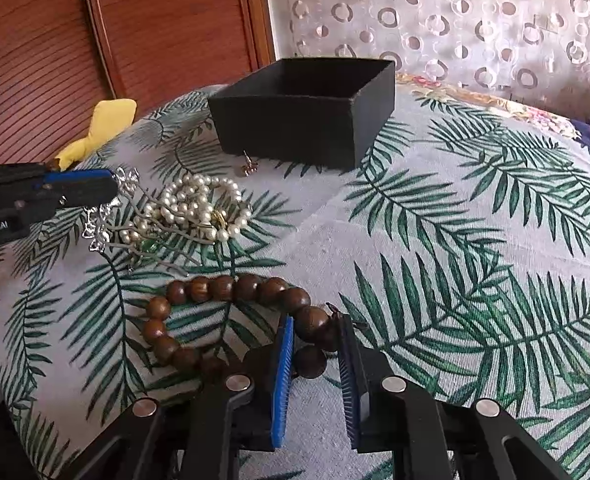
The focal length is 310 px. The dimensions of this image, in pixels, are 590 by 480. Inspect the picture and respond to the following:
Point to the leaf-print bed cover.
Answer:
[491,262]

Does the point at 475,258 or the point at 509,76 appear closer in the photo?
the point at 475,258

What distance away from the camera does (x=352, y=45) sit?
1812mm

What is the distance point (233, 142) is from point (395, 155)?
0.449ft

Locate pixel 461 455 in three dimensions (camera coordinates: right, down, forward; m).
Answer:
(0.043, 0.056, 0.056)

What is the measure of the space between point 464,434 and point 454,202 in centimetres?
15.5

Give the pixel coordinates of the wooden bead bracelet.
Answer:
[218, 292]

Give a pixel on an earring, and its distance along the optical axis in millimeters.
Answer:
[247, 168], 235 millimeters

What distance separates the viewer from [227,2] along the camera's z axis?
3.212ft

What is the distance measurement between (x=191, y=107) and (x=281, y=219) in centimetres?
31.6

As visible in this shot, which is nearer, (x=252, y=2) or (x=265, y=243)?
(x=265, y=243)

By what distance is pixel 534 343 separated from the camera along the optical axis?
10.6 cm

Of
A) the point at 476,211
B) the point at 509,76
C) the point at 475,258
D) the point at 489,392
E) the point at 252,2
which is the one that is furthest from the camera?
the point at 509,76

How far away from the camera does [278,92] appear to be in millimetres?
304

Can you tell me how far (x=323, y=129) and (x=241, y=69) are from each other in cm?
125.8

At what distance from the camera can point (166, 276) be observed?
17.3cm

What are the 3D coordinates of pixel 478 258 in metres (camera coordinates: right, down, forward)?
(0.101, 0.010, 0.146)

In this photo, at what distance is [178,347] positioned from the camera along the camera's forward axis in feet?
0.425

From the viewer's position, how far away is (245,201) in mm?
208

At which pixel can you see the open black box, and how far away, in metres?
(302, 110), 0.199 metres

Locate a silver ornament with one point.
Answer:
(98, 244)

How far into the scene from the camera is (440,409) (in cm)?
6.8
